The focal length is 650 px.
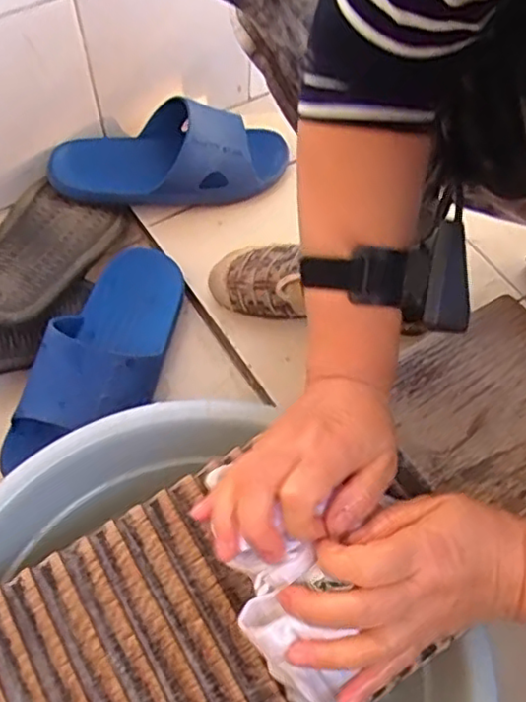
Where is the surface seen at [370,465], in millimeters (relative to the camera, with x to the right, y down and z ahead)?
(62, 67, 374)

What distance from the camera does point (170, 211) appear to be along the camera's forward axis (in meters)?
0.77

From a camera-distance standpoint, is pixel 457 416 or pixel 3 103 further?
pixel 3 103

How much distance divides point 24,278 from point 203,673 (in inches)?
15.88

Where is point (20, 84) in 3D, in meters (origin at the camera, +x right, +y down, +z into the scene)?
(-0.253, -0.276, 0.690)

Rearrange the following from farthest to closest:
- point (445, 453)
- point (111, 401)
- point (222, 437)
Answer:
point (111, 401) > point (222, 437) > point (445, 453)

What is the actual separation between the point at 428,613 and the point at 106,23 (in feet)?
2.11

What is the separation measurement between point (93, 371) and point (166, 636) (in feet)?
0.83

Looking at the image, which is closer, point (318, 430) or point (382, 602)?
point (382, 602)

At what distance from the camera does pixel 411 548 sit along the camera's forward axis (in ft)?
1.09

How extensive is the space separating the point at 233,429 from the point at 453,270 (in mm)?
214

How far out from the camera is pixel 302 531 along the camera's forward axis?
34.4 cm

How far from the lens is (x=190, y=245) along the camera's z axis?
75.7 centimetres

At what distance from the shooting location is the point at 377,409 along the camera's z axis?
0.40m

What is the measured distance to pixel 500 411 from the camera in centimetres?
48.9

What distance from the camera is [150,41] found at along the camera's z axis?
0.74m

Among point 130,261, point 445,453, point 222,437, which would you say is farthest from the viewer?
point 130,261

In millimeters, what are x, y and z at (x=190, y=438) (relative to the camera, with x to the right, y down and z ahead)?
(-58, 71, 521)

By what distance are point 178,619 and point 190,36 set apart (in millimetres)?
638

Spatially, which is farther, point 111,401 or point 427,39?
point 111,401

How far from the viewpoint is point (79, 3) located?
0.66 m

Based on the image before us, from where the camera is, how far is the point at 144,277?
677 mm

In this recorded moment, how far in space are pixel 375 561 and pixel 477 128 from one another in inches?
13.06
